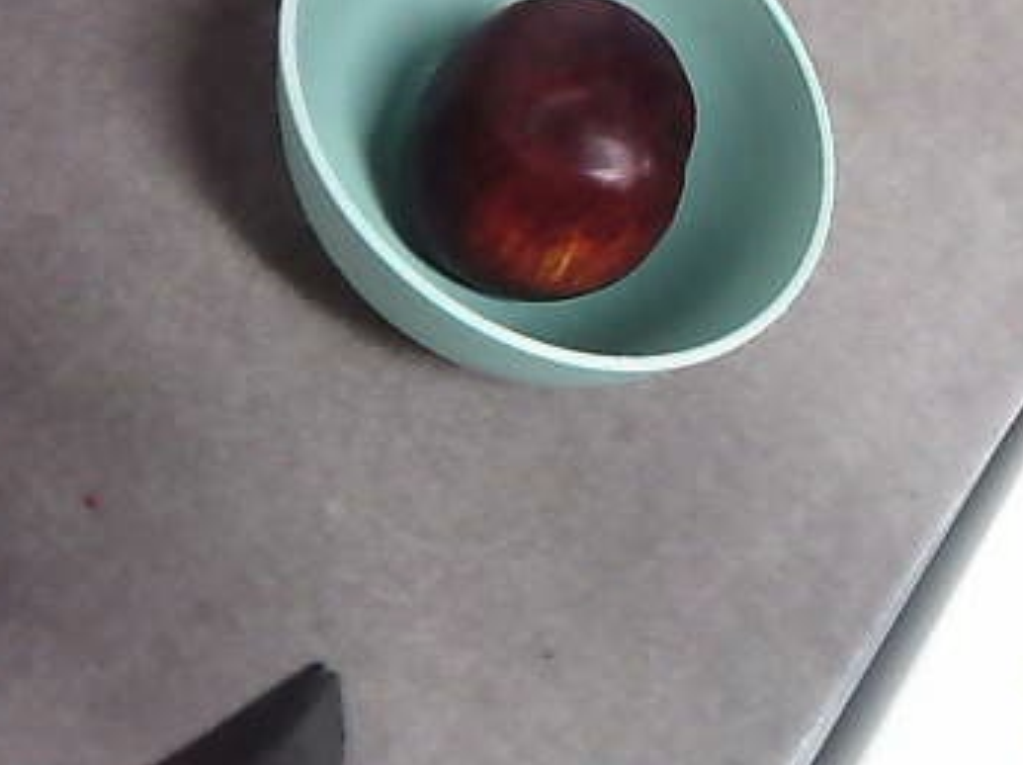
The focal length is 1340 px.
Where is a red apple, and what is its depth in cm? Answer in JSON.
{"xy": [558, 117], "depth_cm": 26.4}
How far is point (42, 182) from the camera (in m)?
0.270
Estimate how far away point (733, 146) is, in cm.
32.0
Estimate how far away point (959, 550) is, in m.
0.351
